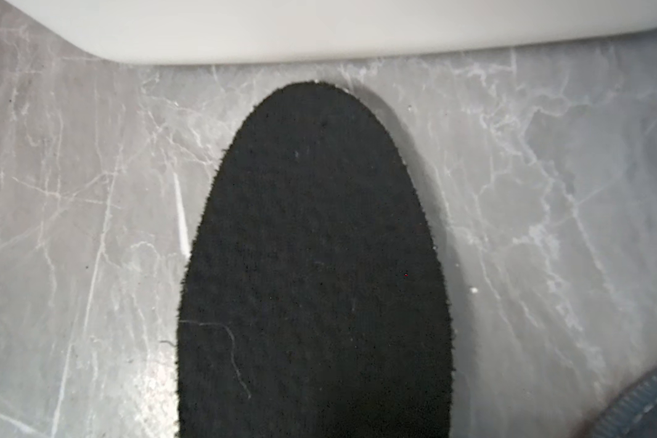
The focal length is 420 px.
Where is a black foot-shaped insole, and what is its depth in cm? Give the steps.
Position in the image: (315, 356)
Endpoints: (178, 349), (450, 351)
Apparent size = √((450 - 178)² + (351 - 349)²) = 272 px
True size ≈ 8.2 cm
Distance from the camera = focal length · true size / apparent size = 420 · 8.2 / 272 = 12.7 cm
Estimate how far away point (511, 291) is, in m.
0.12
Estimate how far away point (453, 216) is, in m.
0.12
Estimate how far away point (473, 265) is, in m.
0.12
